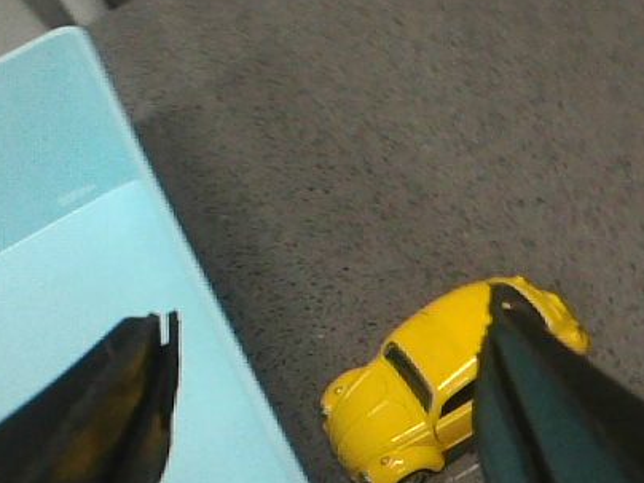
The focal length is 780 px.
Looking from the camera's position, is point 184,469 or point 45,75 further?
point 45,75

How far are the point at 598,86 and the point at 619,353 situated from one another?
0.515 ft

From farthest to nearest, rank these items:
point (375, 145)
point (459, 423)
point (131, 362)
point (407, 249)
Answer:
1. point (375, 145)
2. point (407, 249)
3. point (459, 423)
4. point (131, 362)

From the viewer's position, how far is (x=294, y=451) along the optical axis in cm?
32.6

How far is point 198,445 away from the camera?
1.103ft

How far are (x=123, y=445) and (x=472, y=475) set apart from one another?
0.227m

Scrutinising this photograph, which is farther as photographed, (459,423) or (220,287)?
(220,287)

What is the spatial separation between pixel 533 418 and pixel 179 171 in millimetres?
375

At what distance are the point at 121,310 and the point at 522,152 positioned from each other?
0.706 feet

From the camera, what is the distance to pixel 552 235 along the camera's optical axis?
1.170 feet

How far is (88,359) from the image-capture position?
0.101 metres

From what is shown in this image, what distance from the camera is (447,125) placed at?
418 millimetres

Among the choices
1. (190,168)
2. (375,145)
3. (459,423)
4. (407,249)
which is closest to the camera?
(459,423)

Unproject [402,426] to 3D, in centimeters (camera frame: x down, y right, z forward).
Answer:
(6.5, 2.9, 28.5)

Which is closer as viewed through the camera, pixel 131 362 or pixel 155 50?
pixel 131 362

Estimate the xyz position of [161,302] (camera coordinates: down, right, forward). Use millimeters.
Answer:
(30, -79, 389)

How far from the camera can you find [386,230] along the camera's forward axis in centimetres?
38.4

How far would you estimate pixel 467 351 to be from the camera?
28.5 centimetres

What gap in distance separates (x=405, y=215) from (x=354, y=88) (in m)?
0.108

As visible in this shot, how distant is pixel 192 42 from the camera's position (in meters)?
0.535

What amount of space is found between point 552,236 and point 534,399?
272 millimetres

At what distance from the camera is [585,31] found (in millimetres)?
435

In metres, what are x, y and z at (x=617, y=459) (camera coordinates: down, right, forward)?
(0.020, 0.028, 0.077)
